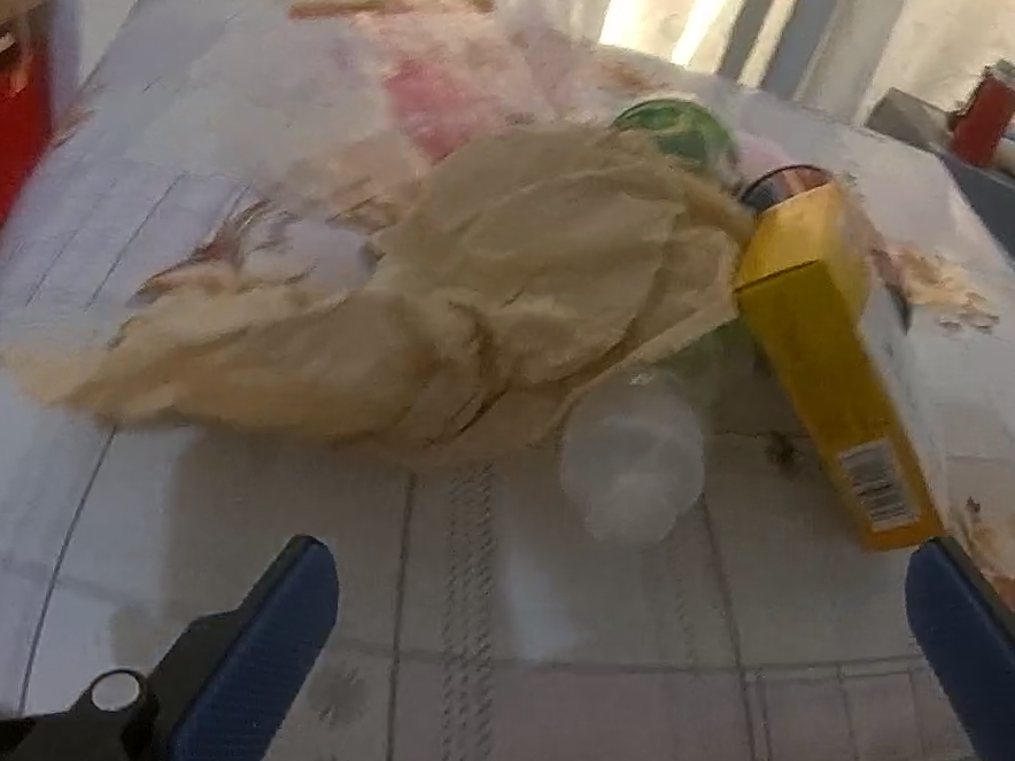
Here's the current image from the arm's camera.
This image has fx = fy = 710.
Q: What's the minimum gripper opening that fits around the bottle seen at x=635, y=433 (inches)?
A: ~1.5in
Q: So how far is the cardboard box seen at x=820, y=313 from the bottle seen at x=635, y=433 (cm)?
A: ~6.2cm
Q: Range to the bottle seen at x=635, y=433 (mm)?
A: ~189mm
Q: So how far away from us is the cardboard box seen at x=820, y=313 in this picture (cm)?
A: ~19.3cm
